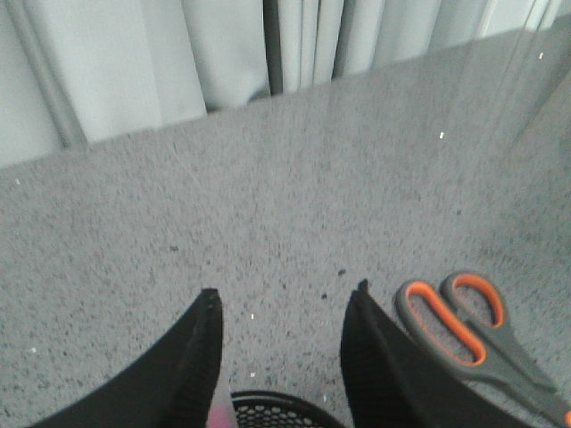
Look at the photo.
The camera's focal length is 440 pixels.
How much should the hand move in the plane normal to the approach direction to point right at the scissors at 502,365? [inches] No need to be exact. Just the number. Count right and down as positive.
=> (5, 5)
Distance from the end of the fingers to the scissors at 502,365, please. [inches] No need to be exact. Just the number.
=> 9
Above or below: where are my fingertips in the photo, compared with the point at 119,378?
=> above
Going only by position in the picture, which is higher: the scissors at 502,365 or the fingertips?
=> the fingertips
